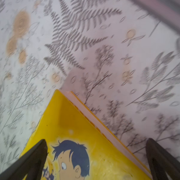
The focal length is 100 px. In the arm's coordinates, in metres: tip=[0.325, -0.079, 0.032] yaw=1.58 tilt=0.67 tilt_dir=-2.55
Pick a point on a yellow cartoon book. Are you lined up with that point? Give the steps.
Yellow cartoon book: pixel (72, 124)
Going straight down, the gripper lands at: (97, 143)
Offset right in the picture ≈ -0.028 m
Offset up in the picture ≈ 0.015 m
Picture right, in the arm's axes = (cos(yaw), sin(yaw)) = (cos(1.58), sin(1.58)) = (-0.009, 1.000)
Picture up, in the arm's axes = (-sin(yaw), cos(yaw)) = (-1.000, -0.009)
Move = offset right × picture right + offset up × picture up = -0.028 × (-0.009, 1.000) + 0.015 × (-1.000, -0.009) = (-0.015, -0.028) m
Goal = tip + move = (0.325, -0.079) + (-0.015, -0.028) = (0.310, -0.107) m
Distance to move = √((-0.015)² + (-0.028)²) = 0.032 m
Lined up (within 0.02 m)? 0.032 ≥ 0.02, so no
